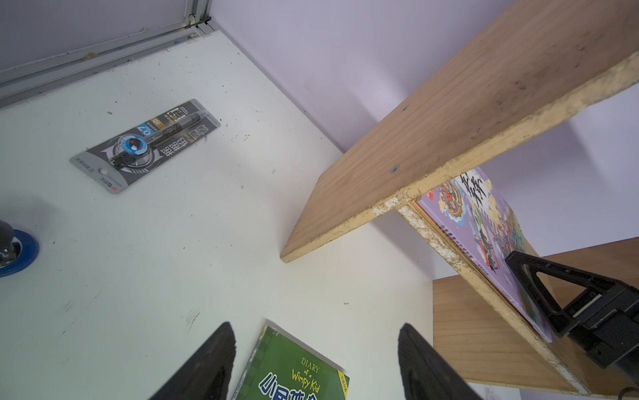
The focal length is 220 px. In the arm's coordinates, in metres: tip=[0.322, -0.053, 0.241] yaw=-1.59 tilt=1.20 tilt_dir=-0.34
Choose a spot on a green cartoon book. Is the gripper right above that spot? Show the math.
Green cartoon book: at (285, 372)
Where the gripper would land: (187, 357)
Offset right in the image ~ 0.113 m
Offset up in the image ~ -0.013 m
Image right, in the arm's axes = (cos(yaw), sin(yaw)) = (cos(-1.59), sin(-1.59)) = (-0.019, -1.000)
Image up, in the arm's axes = (-sin(yaw), cos(yaw)) = (1.000, -0.019)
Move = offset right * image right + offset up * image up = 0.113 * (-0.019, -1.000) + (-0.013) * (1.000, -0.019) = (-0.015, -0.113) m
Goal = tip + move = (0.322, -0.053) + (-0.015, -0.113) = (0.307, -0.166) m
Distance to move = sqrt((-0.015)**2 + (-0.113)**2) = 0.114 m
Lined up (within 0.02 m)? 0.114 >= 0.02, so no
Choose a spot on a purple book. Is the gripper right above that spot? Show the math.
Purple book: at (469, 210)
Where the gripper would land: (187, 357)
Offset right in the image ~ 0.209 m
Offset up in the image ~ 0.131 m
Image right, in the arm's axes = (cos(yaw), sin(yaw)) = (cos(-1.59), sin(-1.59)) = (-0.019, -1.000)
Image up, in the arm's axes = (-sin(yaw), cos(yaw)) = (1.000, -0.019)
Move = offset right * image right + offset up * image up = 0.209 * (-0.019, -1.000) + 0.131 * (1.000, -0.019) = (0.127, -0.211) m
Goal = tip + move = (0.322, -0.053) + (0.127, -0.211) = (0.449, -0.264) m
Distance to move = sqrt(0.127**2 + (-0.211)**2) = 0.246 m
Lined up (within 0.02 m)? 0.246 >= 0.02, so no
